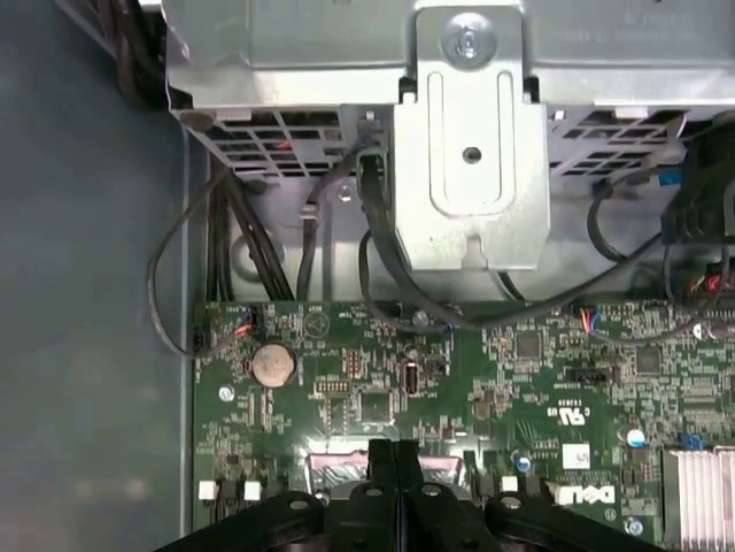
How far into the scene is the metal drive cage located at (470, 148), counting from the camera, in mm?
Roughly 143 millimetres.

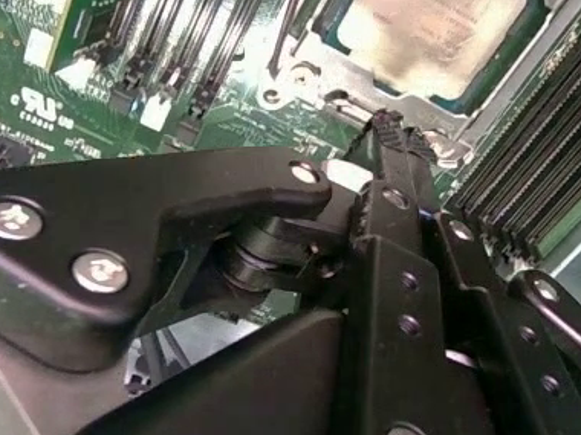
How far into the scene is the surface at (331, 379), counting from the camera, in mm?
Roughly 76 millimetres.

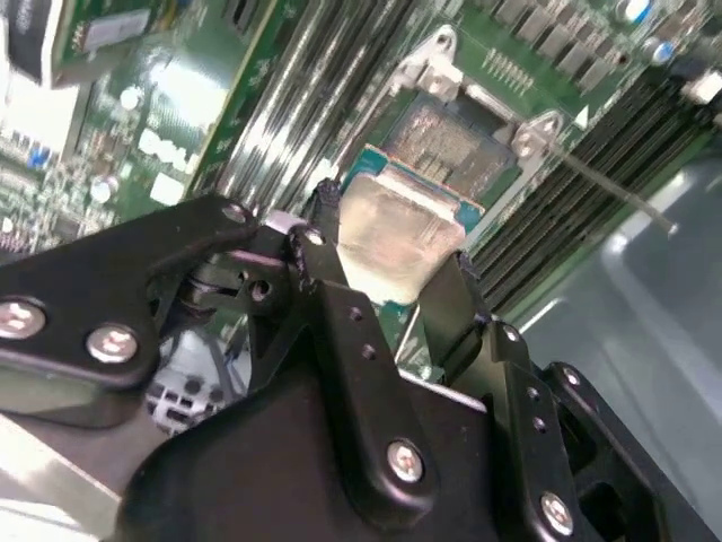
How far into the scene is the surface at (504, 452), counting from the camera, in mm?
Roughly 78 millimetres.

